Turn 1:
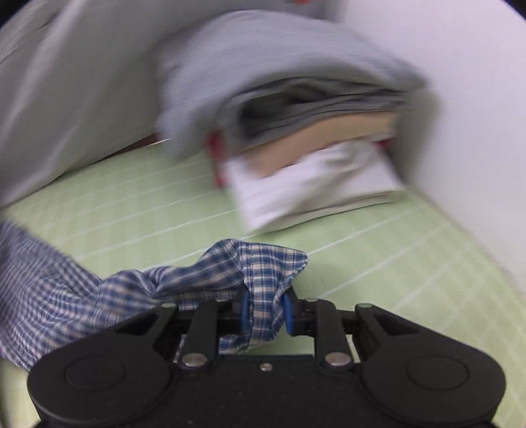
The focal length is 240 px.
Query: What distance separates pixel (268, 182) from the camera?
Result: 252 millimetres
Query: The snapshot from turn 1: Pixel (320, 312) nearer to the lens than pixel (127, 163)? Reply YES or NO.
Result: YES
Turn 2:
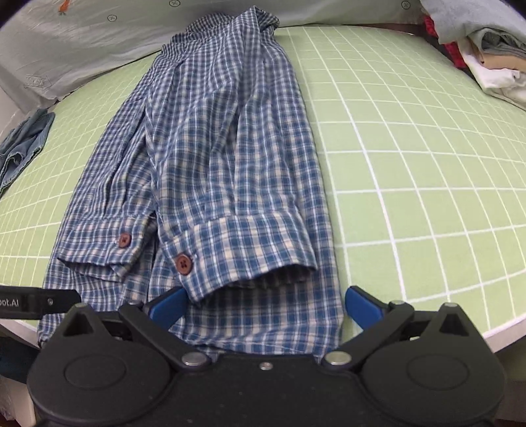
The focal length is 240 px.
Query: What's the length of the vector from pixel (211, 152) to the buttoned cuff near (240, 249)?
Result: 106 millimetres
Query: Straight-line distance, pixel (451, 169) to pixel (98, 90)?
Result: 703 millimetres
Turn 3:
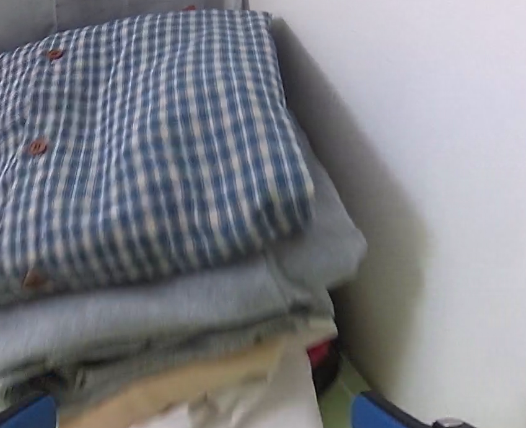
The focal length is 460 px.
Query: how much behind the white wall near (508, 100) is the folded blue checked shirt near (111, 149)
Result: 64 millimetres
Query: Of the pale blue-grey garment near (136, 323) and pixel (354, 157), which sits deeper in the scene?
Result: Pixel (354, 157)
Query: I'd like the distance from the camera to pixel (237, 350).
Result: 253 millimetres
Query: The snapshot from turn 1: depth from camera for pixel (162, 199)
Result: 301 millimetres
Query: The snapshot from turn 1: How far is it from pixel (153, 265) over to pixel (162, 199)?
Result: 113 millimetres
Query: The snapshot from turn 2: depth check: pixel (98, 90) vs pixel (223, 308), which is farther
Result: Pixel (98, 90)
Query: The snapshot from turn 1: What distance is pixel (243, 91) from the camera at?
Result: 198 millimetres
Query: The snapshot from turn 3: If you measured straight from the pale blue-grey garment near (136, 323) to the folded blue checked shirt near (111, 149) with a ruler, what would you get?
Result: 92 millimetres
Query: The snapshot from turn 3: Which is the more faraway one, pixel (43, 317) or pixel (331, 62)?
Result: Pixel (331, 62)
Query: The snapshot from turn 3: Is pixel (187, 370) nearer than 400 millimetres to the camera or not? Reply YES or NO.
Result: YES
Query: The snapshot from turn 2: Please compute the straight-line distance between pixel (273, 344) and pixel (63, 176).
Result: 367 millimetres
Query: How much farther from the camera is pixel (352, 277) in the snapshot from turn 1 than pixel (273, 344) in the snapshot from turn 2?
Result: 97 millimetres
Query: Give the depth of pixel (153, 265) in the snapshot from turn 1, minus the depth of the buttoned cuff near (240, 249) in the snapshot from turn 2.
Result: 82 millimetres
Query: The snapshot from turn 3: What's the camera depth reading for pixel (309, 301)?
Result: 245 millimetres
